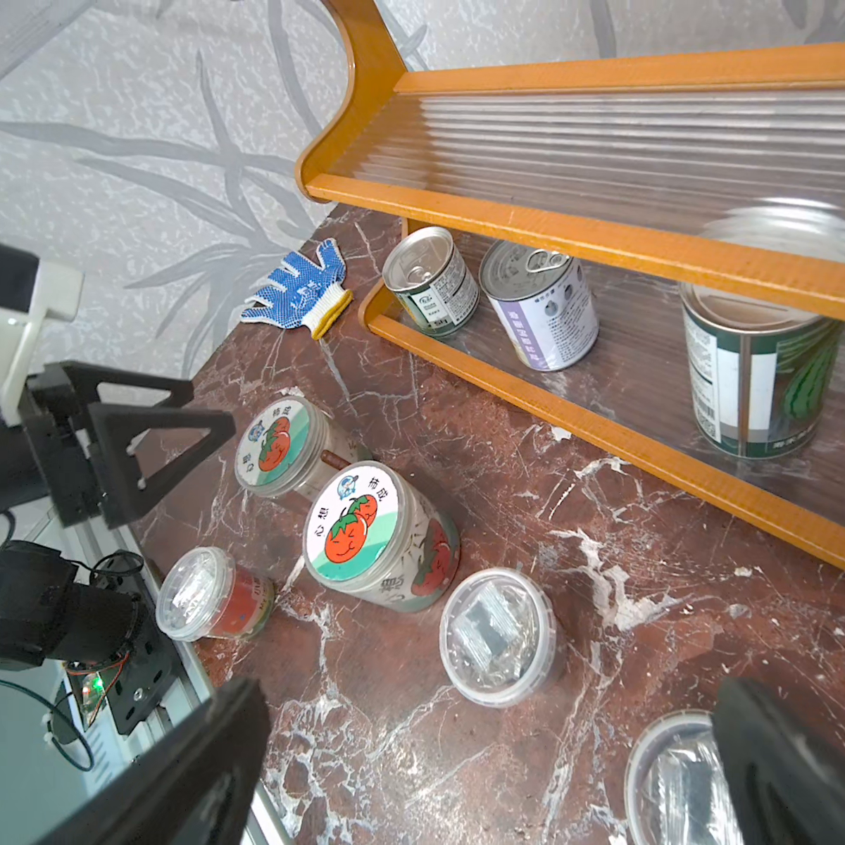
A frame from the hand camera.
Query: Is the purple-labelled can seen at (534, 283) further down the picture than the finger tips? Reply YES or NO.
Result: NO.
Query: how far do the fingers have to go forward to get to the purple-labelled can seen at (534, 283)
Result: 28.5 cm.
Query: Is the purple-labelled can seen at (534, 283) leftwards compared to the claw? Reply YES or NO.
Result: NO
